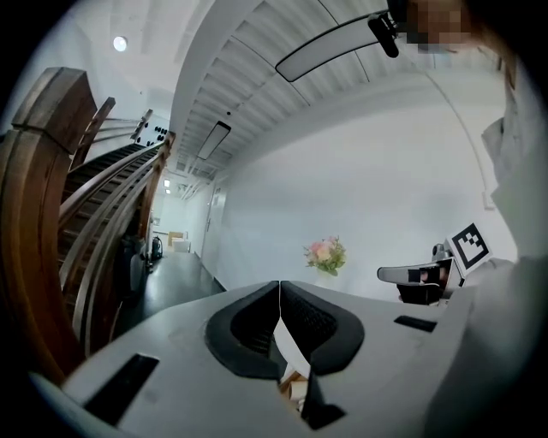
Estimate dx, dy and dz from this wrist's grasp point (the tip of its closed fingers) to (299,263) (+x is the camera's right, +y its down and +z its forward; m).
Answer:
(0.172, 0.299, 0.853)

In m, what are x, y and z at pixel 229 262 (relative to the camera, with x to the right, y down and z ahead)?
(-0.684, 0.648, 1.765)

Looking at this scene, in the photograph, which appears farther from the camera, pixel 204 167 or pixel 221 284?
pixel 204 167

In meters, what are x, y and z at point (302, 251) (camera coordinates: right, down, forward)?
(0.204, 0.263, 0.962)

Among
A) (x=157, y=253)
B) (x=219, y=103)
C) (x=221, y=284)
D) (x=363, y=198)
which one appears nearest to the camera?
(x=363, y=198)

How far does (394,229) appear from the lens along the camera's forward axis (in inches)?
22.11

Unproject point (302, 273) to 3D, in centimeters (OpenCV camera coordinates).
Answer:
(20.0, 41.9, 91.9)

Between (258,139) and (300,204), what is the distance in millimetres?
1509

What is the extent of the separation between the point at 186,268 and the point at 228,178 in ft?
6.81

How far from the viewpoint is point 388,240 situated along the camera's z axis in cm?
57.5

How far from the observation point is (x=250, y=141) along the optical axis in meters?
2.06

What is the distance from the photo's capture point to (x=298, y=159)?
1181 mm

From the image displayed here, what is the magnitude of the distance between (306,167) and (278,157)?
1.521 feet

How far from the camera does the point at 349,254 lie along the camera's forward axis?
2.350 ft

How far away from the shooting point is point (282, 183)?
4.162ft

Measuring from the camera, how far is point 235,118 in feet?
5.11

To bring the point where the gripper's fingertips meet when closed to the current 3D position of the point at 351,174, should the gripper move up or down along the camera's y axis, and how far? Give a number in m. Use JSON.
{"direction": "up", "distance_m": 0.356}

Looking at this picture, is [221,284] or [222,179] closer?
[221,284]

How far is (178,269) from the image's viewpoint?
7.000 ft

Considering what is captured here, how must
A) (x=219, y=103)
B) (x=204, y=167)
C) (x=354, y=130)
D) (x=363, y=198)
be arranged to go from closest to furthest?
(x=363, y=198) → (x=354, y=130) → (x=219, y=103) → (x=204, y=167)

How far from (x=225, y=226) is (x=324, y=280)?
1.94 meters

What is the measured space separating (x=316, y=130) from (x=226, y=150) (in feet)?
6.61

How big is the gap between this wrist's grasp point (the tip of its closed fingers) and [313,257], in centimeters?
30.3

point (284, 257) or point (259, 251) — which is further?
point (259, 251)

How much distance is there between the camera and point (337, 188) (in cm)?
85.3

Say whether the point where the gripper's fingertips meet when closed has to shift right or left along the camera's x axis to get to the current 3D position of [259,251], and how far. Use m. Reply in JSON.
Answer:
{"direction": "left", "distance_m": 0.187}

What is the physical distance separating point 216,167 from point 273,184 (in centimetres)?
201.5
